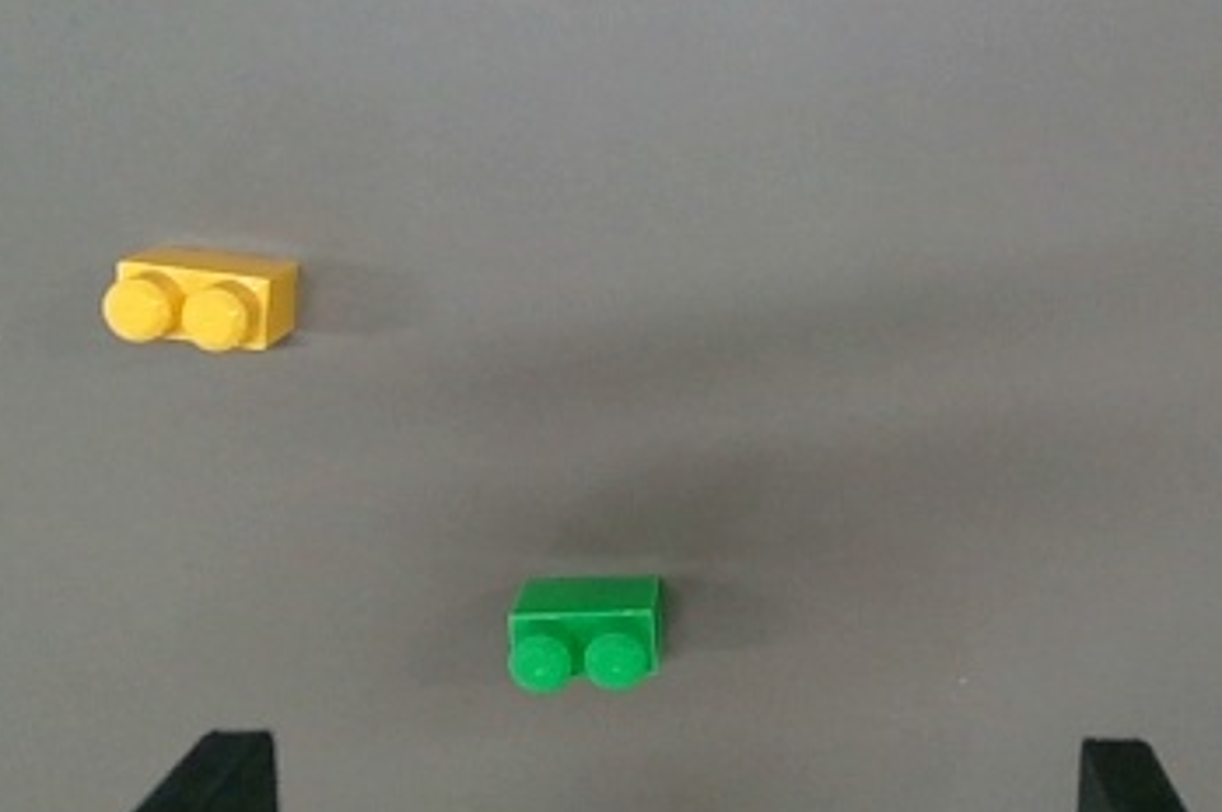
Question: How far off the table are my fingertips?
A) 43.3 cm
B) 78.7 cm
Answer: A) 43.3 cm

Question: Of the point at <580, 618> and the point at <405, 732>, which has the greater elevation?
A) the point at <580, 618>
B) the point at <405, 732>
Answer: A) the point at <580, 618>

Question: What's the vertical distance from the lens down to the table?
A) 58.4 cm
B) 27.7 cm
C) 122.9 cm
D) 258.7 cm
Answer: A) 58.4 cm

